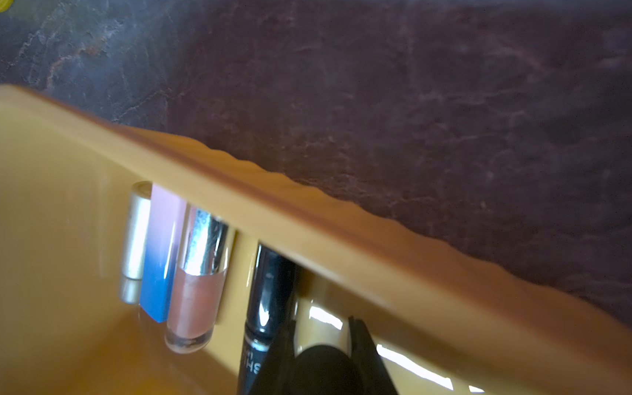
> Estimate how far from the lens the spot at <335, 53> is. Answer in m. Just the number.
0.096
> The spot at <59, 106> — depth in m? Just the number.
0.058
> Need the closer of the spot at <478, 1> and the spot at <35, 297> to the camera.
spot at <478, 1>
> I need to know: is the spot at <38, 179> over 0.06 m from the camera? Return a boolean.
true
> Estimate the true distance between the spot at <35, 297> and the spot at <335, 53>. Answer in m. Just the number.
0.170
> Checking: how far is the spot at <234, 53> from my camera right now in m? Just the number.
0.116
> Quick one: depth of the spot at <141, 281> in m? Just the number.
0.136
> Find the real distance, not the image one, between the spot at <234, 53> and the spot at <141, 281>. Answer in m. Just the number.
0.120
